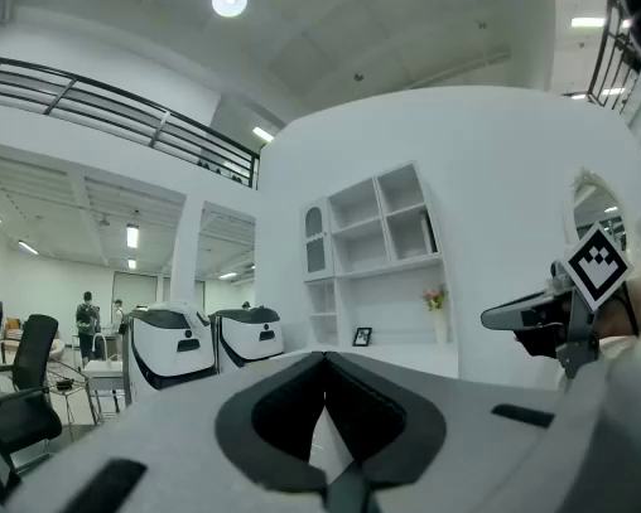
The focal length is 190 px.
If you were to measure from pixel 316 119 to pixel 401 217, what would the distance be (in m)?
1.932

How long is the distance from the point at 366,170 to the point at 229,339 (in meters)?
1.850

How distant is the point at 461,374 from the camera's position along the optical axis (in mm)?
908

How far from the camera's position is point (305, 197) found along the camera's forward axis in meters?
2.011

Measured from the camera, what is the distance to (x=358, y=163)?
1632 millimetres

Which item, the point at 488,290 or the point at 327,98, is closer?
the point at 488,290

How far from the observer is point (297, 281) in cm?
188.9

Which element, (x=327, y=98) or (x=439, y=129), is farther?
(x=327, y=98)

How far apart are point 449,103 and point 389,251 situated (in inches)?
54.83

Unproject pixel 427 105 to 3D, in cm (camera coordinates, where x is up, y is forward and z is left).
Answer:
(131.4, 126.3, -91.6)

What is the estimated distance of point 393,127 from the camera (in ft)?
4.769

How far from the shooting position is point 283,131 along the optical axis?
263.1cm

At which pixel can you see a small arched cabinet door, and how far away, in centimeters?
[314, 241], 146.7 centimeters

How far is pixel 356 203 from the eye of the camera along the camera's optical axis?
1.572m

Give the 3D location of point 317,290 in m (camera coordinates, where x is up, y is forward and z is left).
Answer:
(-0.281, 1.546, 0.026)

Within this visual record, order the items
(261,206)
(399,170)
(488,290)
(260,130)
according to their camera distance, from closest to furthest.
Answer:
(488,290), (399,170), (261,206), (260,130)

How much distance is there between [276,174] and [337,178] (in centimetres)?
111.3

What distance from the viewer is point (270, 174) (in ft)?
8.482
